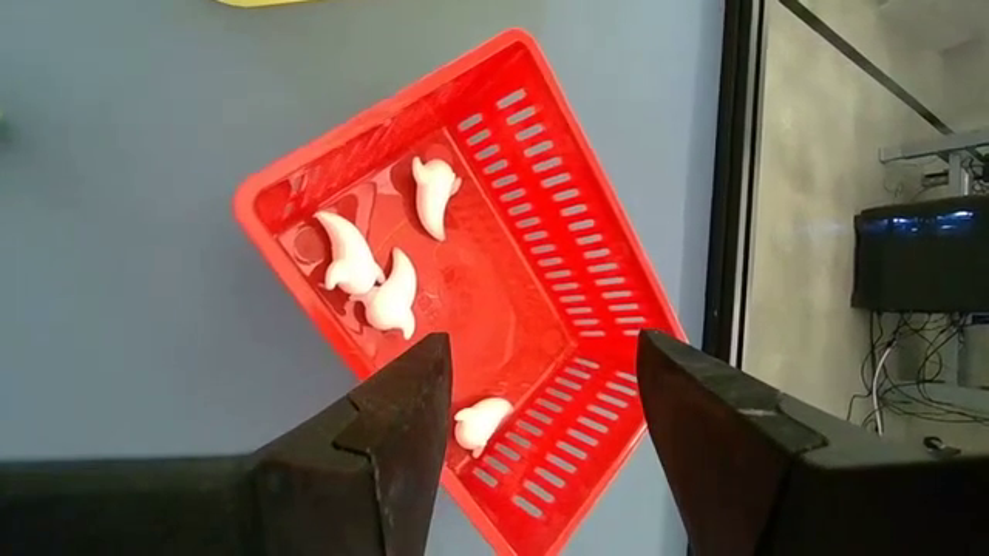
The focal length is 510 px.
Along the approach axis only, how far from the fingertips to the red slotted bin @ column 479, row 294? (Unit: cm) A rough figure will do. Spell it out.
Answer: Eleven centimetres.
Left or right of the gripper: the red slotted bin @ column 479, row 294?
Answer: Left.
